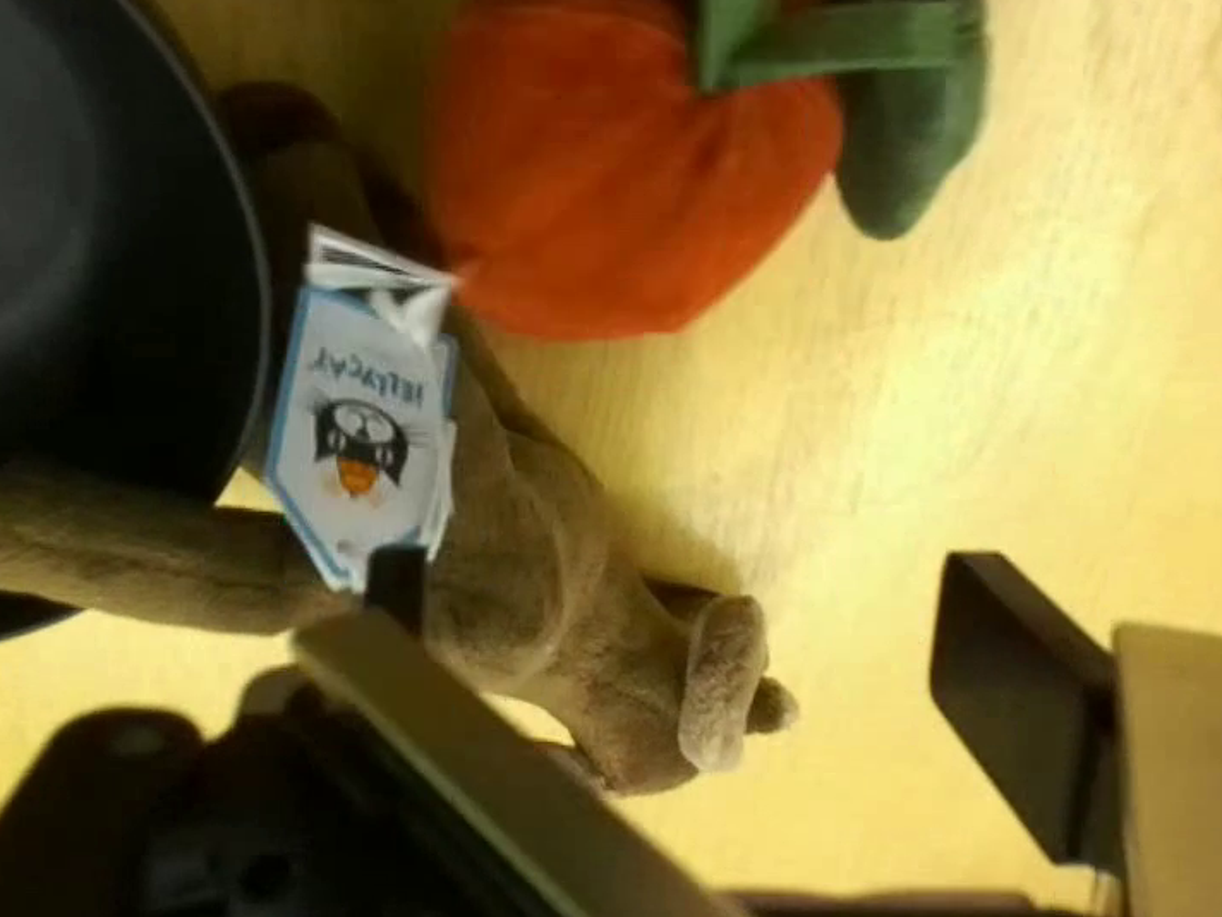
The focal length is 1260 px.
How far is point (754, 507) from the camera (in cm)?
35.4
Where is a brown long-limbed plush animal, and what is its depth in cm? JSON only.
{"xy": [630, 655], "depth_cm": 30.2}
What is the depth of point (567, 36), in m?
0.206
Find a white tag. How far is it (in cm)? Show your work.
Location: (362, 431)
Opposite edges: (348, 589), (382, 251)
Span in the image = √((382 - 348)² + (589 - 251)²) = 340 px
Real span ≈ 6.1 cm
Depth = focal length · real span / span in the image = 1260 · 6.1 / 340 = 22.6 cm
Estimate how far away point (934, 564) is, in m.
0.376
